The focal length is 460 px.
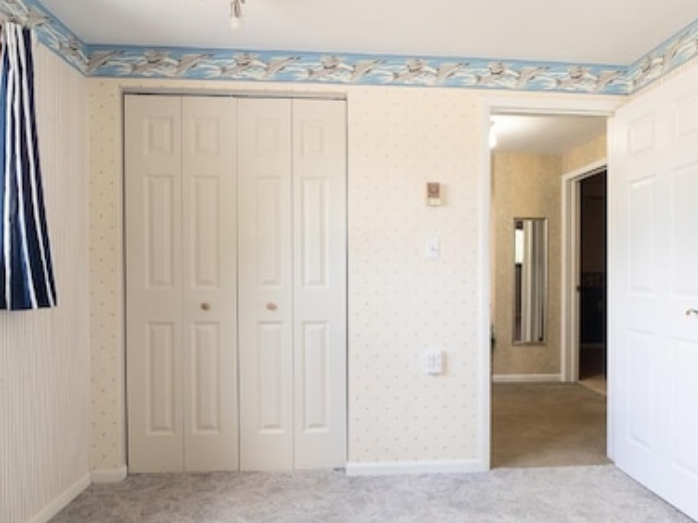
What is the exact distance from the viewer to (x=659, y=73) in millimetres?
2425

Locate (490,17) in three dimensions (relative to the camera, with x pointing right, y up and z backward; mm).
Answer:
(686, 1174, -2182)

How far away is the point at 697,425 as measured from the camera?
6.49ft

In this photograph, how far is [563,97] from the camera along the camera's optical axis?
8.70 ft

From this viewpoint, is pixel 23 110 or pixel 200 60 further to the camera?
pixel 200 60

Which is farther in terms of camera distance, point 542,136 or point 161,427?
point 542,136

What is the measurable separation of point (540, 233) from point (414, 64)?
114 inches

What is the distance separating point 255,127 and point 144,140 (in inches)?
24.5

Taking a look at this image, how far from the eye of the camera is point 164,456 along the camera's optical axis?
103 inches

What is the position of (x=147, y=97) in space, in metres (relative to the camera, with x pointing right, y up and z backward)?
(-1.11, 0.91, -2.61)

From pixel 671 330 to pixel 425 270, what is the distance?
126cm

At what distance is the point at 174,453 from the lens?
2.61 metres

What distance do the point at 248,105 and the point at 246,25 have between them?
43 cm

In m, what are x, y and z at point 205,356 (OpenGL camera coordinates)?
(-0.81, -0.54, -2.62)

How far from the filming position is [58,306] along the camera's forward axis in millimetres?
2278

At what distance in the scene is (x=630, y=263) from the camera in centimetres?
248

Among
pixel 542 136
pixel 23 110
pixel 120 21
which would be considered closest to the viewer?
pixel 23 110

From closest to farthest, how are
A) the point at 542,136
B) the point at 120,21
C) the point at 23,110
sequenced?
the point at 23,110, the point at 120,21, the point at 542,136

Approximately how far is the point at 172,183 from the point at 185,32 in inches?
30.8

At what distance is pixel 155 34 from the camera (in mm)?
2433

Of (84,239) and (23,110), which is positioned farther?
(84,239)

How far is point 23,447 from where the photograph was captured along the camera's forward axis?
201cm

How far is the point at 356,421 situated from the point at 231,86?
6.62 ft
